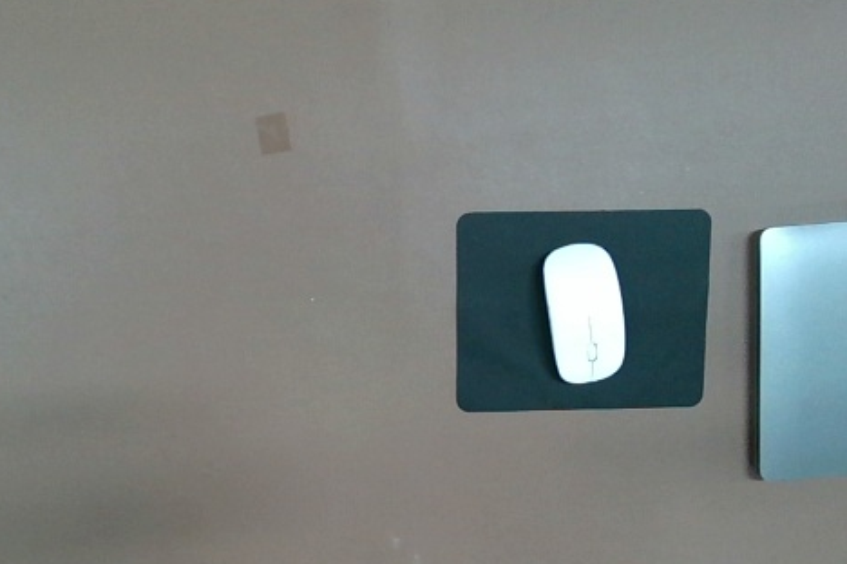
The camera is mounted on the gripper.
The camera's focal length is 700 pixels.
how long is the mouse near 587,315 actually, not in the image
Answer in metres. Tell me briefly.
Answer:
The true length of the mouse near 587,315, not its pixel size, is 0.111 m.
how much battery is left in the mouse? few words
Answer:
can't tell from a photo
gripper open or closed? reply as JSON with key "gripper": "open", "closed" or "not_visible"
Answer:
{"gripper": "not_visible"}
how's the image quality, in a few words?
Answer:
a bit soft and dull, but usable
